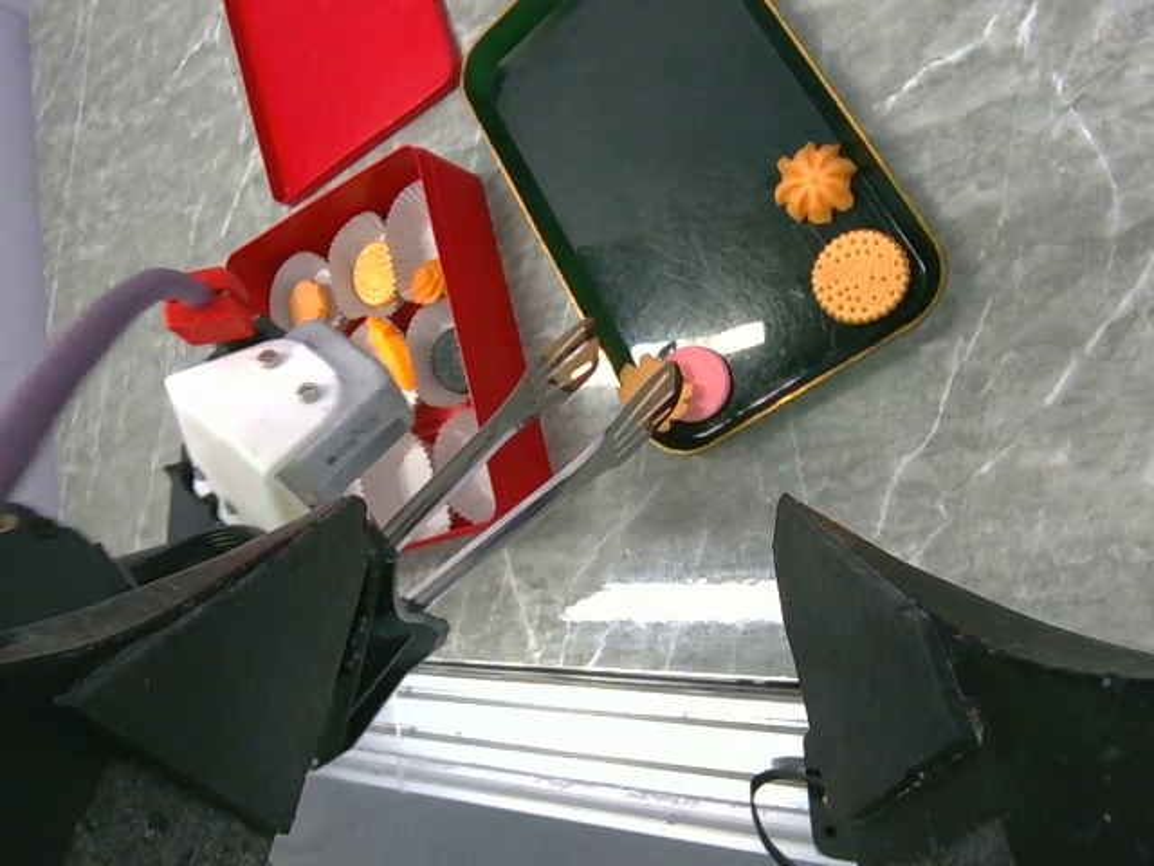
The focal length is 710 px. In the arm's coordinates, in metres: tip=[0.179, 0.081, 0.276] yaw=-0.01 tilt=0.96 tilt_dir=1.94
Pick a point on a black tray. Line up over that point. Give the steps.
Black tray: at (639, 118)
Going straight down, the gripper lands at: (822, 458)
Offset right in the picture ≈ -0.109 m
Offset up in the picture ≈ 0.208 m
Picture right, in the arm's axes = (cos(yaw), sin(yaw)) = (cos(-0.01), sin(-0.01)) = (1.000, -0.010)
Picture up, in the arm's axes = (-sin(yaw), cos(yaw)) = (0.010, 1.000)
Move = offset right × picture right + offset up × picture up = -0.109 × (1.000, -0.010) + 0.208 × (0.010, 1.000) = (-0.107, 0.209) m
Target = tip + move = (0.179, 0.081) + (-0.107, 0.209) = (0.072, 0.290) m
Length of the move = √((-0.107)² + 0.209²) = 0.235 m
Lined up before the move (within 0.02 m)? 0.235 ≥ 0.02, so no
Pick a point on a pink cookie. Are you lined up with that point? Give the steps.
Pink cookie: at (704, 368)
Going straight down, the gripper lands at: (822, 458)
Offset right in the picture ≈ -0.064 m
Offset up in the picture ≈ 0.050 m
Picture right, in the arm's axes = (cos(yaw), sin(yaw)) = (cos(-0.01), sin(-0.01)) = (1.000, -0.010)
Picture up, in the arm's axes = (-sin(yaw), cos(yaw)) = (0.010, 1.000)
Move = offset right × picture right + offset up × picture up = -0.064 × (1.000, -0.010) + 0.050 × (0.010, 1.000) = (-0.064, 0.051) m
Target = tip + move = (0.179, 0.081) + (-0.064, 0.051) = (0.115, 0.132) m
Length of the move = √((-0.064)² + 0.051²) = 0.082 m
Lined up (within 0.02 m)? 0.082 ≥ 0.02, so no
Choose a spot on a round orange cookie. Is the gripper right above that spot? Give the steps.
Round orange cookie: at (862, 266)
Going straight down, the gripper lands at: (822, 458)
Offset right in the picture ≈ 0.023 m
Offset up in the picture ≈ 0.100 m
Picture right, in the arm's axes = (cos(yaw), sin(yaw)) = (cos(-0.01), sin(-0.01)) = (1.000, -0.010)
Picture up, in the arm's axes = (-sin(yaw), cos(yaw)) = (0.010, 1.000)
Move = offset right × picture right + offset up × picture up = 0.023 × (1.000, -0.010) + 0.100 × (0.010, 1.000) = (0.024, 0.100) m
Target = tip + move = (0.179, 0.081) + (0.024, 0.100) = (0.203, 0.181) m
Length of the move = √(0.024² + 0.100²) = 0.103 m
Lined up (within 0.02 m)? 0.103 ≥ 0.02, so no
